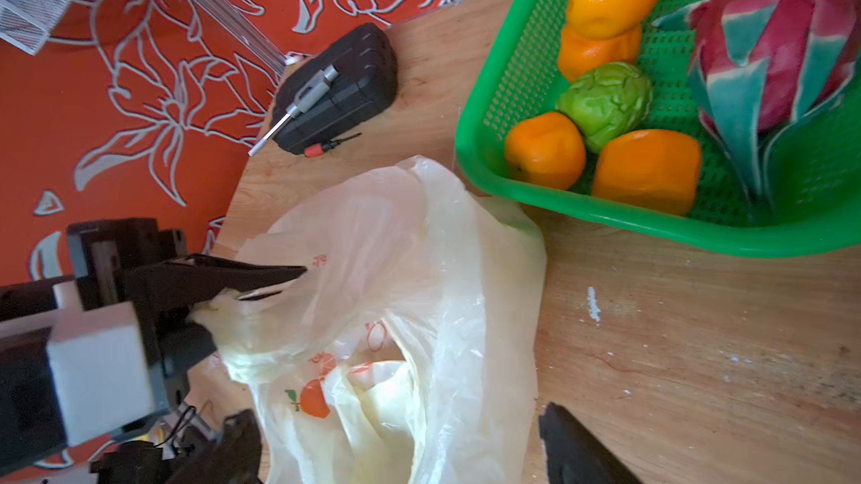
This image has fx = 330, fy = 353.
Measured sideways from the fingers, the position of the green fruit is seventeen centimetres right.
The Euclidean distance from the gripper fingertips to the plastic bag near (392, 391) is twenty-six centimetres.
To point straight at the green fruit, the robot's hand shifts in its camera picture up.
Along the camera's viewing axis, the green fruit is twenty-eight centimetres out.
